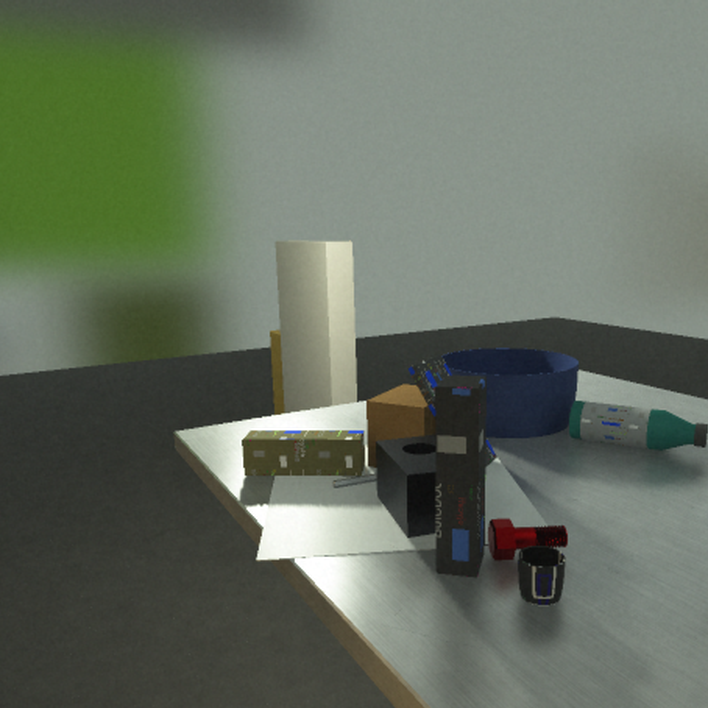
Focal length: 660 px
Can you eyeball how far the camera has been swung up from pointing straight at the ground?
80°
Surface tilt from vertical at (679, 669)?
90°
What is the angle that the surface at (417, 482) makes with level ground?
89°
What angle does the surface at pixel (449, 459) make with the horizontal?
90°
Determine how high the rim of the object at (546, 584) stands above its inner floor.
1 inch
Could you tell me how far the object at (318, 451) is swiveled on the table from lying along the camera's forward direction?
82°
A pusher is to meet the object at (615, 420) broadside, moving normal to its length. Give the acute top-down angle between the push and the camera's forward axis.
34°
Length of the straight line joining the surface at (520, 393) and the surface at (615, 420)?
5 inches
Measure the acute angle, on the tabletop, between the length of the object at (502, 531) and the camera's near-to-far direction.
89°
